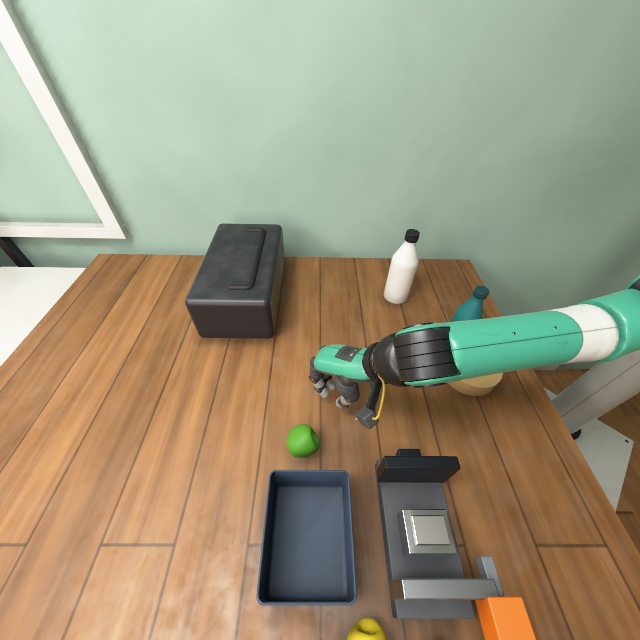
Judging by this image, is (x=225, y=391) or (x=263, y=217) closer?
(x=225, y=391)

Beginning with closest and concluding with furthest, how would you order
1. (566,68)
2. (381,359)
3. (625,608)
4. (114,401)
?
(381,359)
(625,608)
(114,401)
(566,68)

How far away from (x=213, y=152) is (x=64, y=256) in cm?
74.3

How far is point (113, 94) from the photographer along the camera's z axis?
75.1 centimetres

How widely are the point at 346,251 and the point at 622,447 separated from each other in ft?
4.041

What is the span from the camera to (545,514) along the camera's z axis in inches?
20.71

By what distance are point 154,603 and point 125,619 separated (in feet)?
0.128

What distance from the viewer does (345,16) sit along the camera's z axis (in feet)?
2.131

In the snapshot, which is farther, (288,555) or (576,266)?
(576,266)

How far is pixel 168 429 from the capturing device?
2.021 ft

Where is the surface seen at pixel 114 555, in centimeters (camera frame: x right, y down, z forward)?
(-33.0, 37.8, 47.6)

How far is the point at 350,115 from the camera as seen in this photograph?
0.784 metres

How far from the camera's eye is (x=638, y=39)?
26.65 inches

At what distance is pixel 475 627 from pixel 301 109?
1.089 meters

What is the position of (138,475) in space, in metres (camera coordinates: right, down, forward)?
(-0.341, 0.292, 0.556)

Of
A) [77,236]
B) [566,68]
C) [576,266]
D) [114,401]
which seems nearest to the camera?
[114,401]

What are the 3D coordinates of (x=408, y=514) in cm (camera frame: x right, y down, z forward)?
(13.6, 29.9, 45.6)

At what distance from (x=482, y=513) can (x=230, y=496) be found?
1.479 ft

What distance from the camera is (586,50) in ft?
2.266

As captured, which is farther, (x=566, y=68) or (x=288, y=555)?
(x=566, y=68)

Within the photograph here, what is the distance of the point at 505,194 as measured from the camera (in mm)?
939

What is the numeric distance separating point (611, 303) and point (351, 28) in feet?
2.480

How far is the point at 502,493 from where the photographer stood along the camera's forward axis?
54.7 cm
